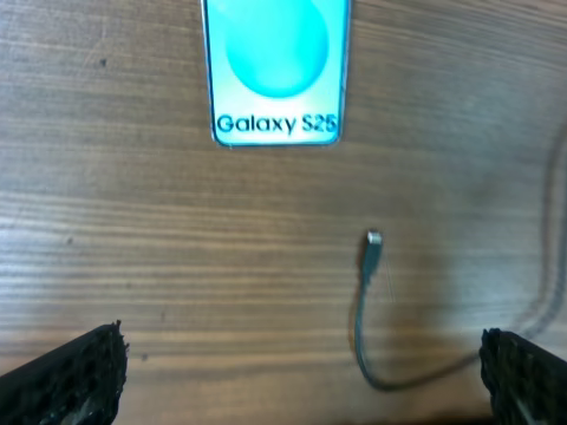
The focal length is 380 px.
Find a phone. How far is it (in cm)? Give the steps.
Pixel: (275, 39)
Edge pixels: (208, 73), (345, 73)
Span in pixels = 345 - 208 = 137 px
Real span: about 6.9 cm
Distance from the camera = focal length * real span / span in pixels = 380 * 6.9 / 137 = 19.1 cm
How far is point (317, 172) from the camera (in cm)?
23.1
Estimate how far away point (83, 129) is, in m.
0.194
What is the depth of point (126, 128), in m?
0.198
